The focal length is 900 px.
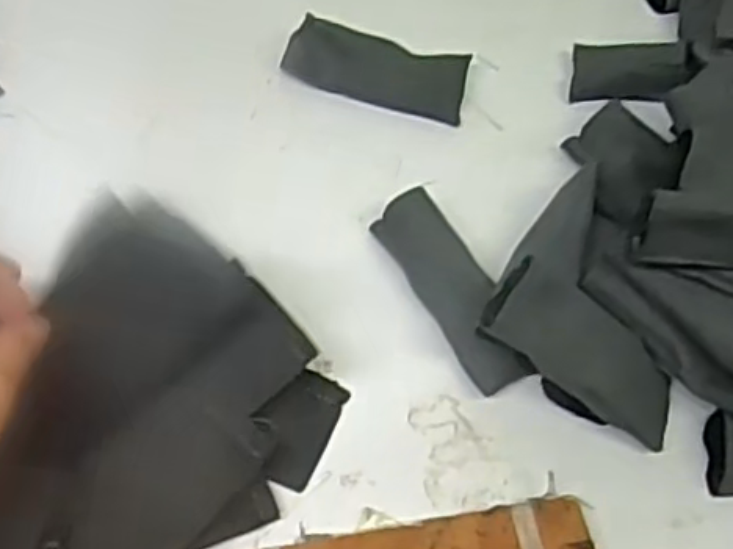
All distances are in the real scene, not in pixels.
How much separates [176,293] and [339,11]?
0.860 feet

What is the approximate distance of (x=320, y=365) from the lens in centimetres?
42.7

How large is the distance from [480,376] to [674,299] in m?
0.095

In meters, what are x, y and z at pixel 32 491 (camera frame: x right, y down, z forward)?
(-0.131, 0.085, 0.345)

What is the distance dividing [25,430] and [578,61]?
37.0 centimetres

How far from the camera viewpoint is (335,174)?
482mm

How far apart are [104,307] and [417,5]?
307 mm

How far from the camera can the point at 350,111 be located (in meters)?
0.506

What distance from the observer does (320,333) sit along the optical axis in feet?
1.425

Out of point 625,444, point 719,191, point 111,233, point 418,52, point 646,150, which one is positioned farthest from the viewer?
point 418,52

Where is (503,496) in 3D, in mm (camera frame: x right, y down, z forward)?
(60, 98, 405)

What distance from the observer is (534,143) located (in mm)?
508

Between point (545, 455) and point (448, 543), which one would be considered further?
point (545, 455)

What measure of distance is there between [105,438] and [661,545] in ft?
0.799

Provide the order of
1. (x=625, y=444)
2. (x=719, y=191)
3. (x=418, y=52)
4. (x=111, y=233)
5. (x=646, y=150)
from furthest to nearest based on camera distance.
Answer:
(x=418, y=52) → (x=646, y=150) → (x=625, y=444) → (x=719, y=191) → (x=111, y=233)

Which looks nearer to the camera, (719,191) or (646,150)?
(719,191)

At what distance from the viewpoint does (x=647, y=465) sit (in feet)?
1.398

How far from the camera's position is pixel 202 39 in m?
0.532

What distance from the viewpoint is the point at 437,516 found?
1.268 ft

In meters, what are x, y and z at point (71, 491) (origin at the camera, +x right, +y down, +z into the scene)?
(-0.116, 0.086, 0.349)

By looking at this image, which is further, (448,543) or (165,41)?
(165,41)

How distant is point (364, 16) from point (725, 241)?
0.861ft

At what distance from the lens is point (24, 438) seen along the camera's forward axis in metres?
0.348
